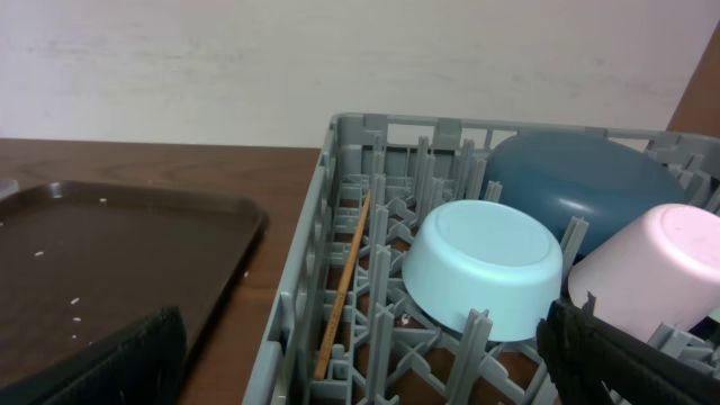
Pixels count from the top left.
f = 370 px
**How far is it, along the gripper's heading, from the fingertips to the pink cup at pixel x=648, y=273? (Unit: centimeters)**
11.2 centimeters

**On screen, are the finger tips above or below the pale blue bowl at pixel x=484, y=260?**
below

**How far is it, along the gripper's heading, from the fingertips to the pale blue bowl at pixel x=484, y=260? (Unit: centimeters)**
13.4 centimeters

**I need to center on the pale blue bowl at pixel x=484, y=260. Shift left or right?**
right

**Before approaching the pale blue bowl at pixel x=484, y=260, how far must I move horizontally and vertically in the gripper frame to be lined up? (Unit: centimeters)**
right by 8.4 centimeters; down by 6.6 centimeters

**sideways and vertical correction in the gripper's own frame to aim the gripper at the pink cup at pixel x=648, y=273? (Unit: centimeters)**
right by 17.8 centimeters; down by 6.1 centimeters

